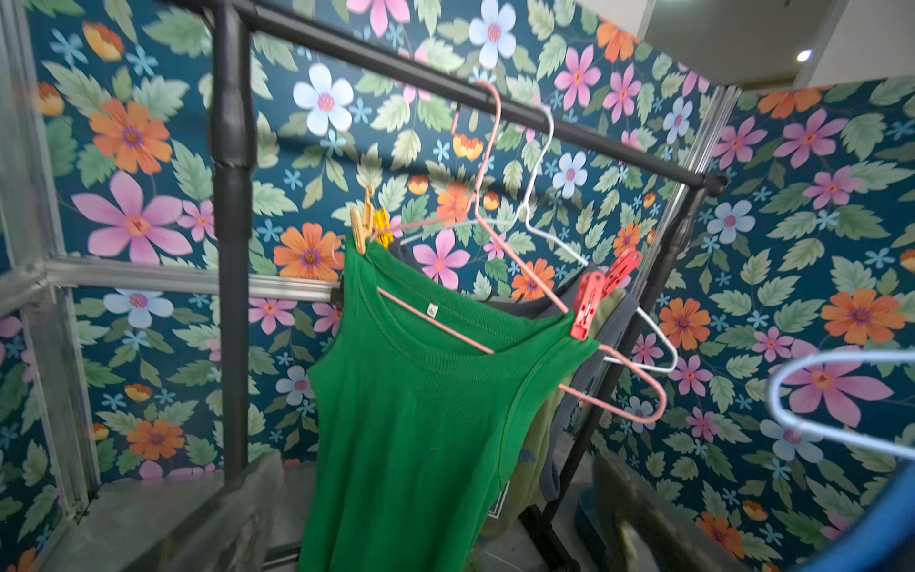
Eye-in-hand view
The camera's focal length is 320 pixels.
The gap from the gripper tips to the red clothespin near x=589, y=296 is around twenty-two centimetres.
